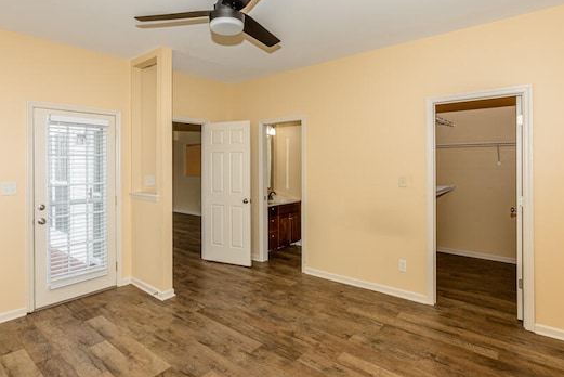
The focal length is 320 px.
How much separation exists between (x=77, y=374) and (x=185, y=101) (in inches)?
136

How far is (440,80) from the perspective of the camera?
3.33 metres

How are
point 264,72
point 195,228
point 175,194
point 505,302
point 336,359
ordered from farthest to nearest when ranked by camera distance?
point 175,194, point 195,228, point 264,72, point 505,302, point 336,359

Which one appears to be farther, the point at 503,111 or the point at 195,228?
the point at 195,228

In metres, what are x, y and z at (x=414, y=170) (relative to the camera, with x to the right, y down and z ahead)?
(1.41, -0.20, 3.53)

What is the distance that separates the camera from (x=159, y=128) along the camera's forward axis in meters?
3.44

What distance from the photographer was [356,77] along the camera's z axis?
3.84 meters

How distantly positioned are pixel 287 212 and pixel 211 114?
210cm

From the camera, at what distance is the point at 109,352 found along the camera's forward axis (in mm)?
2481

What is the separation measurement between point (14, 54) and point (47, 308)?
2.59 m

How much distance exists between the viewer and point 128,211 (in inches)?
152

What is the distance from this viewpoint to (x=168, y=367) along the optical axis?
2.33m

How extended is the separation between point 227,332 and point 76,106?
9.42 ft

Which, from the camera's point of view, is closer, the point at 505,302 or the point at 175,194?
the point at 505,302

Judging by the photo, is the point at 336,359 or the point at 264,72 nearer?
the point at 336,359

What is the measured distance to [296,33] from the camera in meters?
3.15

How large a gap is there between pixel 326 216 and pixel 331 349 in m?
1.83

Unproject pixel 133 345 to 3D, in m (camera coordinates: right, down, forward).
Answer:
(-1.23, 1.29, 2.60)

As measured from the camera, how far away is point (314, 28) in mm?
3056

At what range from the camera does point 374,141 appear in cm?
378

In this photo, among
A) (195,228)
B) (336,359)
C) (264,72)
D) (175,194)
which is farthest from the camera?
(175,194)

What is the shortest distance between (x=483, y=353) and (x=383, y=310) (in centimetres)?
89

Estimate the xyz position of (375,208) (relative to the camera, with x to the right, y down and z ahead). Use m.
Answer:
(1.07, 0.23, 3.81)
